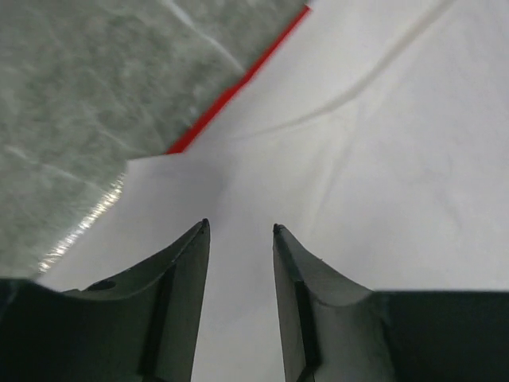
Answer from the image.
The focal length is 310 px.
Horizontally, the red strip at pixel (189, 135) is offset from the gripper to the left.
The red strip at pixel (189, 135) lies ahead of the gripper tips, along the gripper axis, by 3 inches.
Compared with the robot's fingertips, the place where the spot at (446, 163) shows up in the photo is higher.
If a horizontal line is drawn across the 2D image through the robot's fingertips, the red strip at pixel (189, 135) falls above it.
